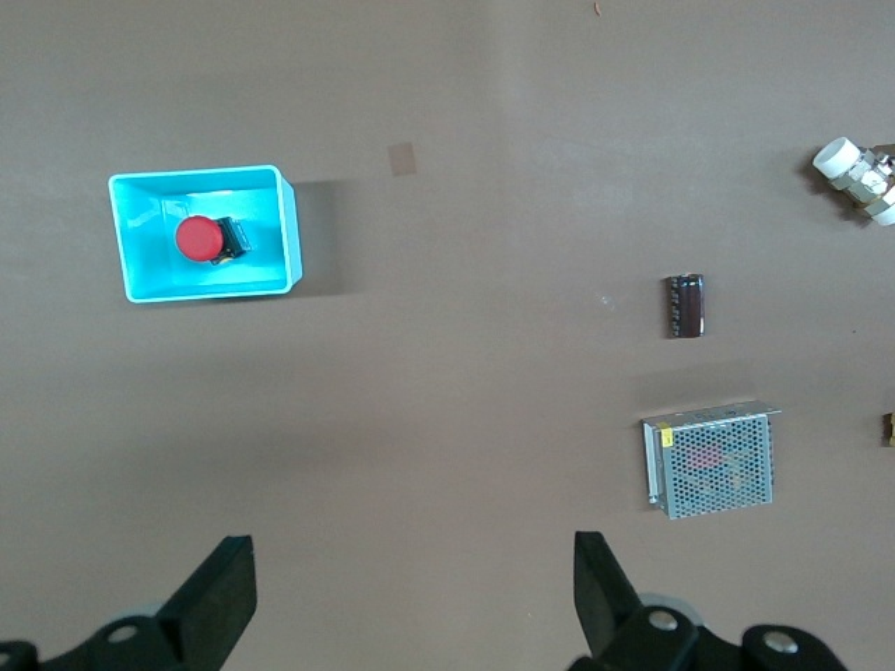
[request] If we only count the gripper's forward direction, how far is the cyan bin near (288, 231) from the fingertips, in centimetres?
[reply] 32.9 centimetres.
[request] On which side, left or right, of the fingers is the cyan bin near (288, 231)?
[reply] Left.
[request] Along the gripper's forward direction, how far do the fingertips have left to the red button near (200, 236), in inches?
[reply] 11.9 inches.
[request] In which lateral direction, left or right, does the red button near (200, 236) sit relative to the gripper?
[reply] Left.
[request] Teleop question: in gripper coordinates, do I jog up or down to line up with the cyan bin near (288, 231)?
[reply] Up.
